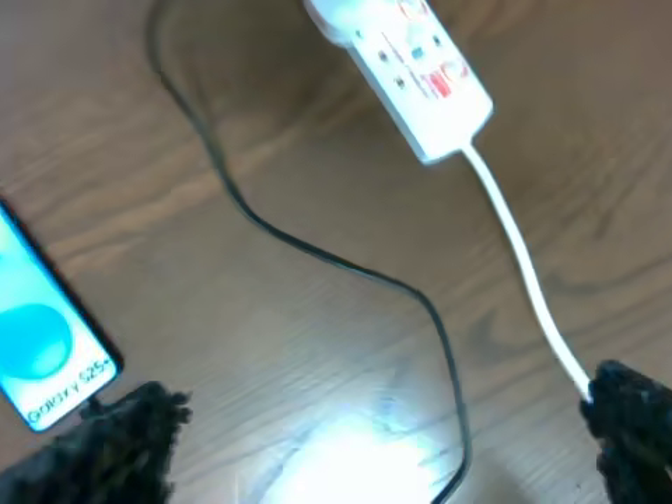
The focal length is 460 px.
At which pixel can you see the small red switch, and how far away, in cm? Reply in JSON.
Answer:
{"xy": [443, 86], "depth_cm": 31.8}

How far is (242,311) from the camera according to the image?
0.338 m

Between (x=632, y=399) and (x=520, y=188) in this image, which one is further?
(x=520, y=188)

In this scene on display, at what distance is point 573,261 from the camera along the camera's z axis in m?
0.332

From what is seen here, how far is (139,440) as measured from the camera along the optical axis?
3.16 inches

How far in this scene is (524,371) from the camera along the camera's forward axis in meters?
0.329

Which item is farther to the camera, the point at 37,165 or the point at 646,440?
the point at 37,165

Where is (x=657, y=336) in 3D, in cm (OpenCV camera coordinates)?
(24.3, 6.4, 32.5)

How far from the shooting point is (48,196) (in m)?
0.346

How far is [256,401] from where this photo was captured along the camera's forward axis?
334 mm

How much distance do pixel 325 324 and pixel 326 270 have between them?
0.039m

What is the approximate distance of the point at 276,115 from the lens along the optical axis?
1.134 feet

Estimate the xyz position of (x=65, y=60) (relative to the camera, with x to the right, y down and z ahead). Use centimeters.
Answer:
(-20.1, -14.3, 35.1)

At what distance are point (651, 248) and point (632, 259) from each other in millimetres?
18

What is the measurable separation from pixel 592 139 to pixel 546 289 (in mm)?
121

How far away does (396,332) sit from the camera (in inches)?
13.14

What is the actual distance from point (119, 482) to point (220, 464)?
287mm
